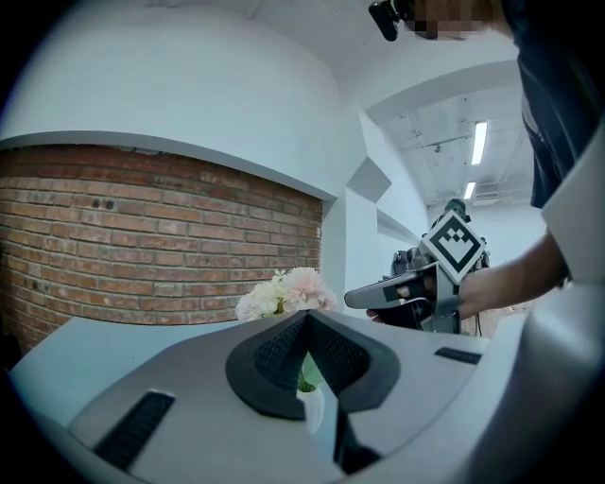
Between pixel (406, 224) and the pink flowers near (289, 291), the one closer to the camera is the pink flowers near (289, 291).
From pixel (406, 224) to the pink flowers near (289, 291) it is 2.20 meters.
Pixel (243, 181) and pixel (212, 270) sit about 0.42 meters from each other.
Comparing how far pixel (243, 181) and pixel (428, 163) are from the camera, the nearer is pixel (243, 181).
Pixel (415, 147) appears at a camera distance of 2.01 meters.
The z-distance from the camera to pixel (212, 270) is 0.52 meters.
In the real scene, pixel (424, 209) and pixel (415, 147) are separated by 2.48 meters, point to point.
